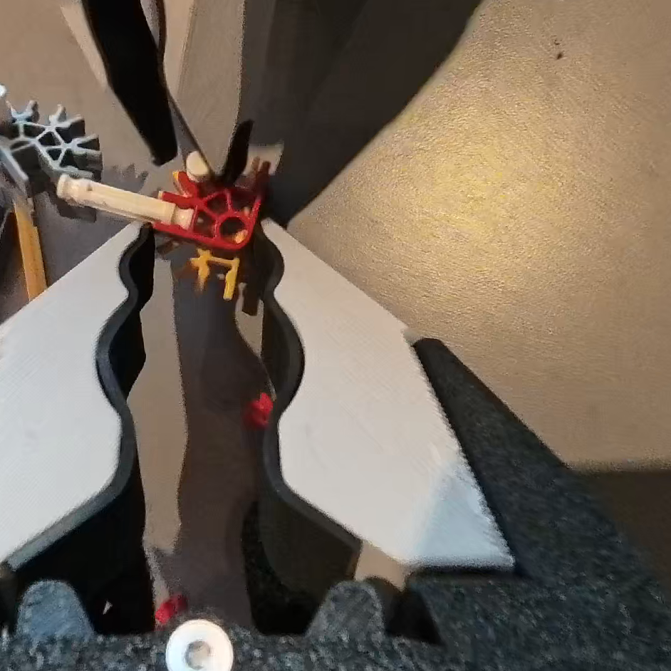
<question>how far the spot at pixel (535, 281) from the orange connector at (206, 268)
Don't use digits.</question>
<answer>Seven centimetres.</answer>
<question>Calculate the distance from the spot at pixel (353, 387) to the red connector at (216, 209). Don't use digits.</question>
<answer>Seven centimetres.</answer>
<question>Estimate how far from the lens the red connector at (216, 209) is. Don't use digits.</question>
<answer>Thirteen centimetres.</answer>
